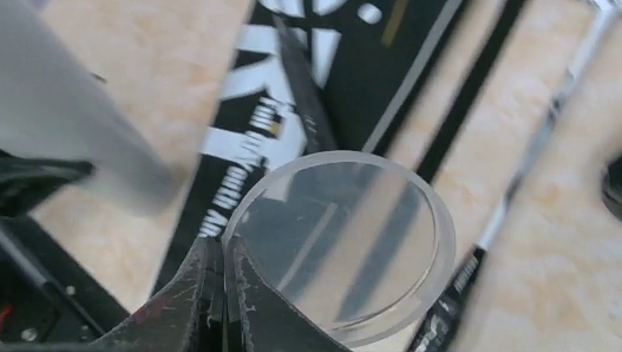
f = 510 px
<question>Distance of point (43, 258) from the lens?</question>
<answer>54.7 centimeters</answer>
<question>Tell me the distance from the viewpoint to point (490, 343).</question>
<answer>37.8 centimeters</answer>
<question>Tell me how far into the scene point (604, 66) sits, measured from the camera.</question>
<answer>41.2 centimeters</answer>
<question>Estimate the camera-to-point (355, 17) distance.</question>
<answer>48.8 centimeters</answer>
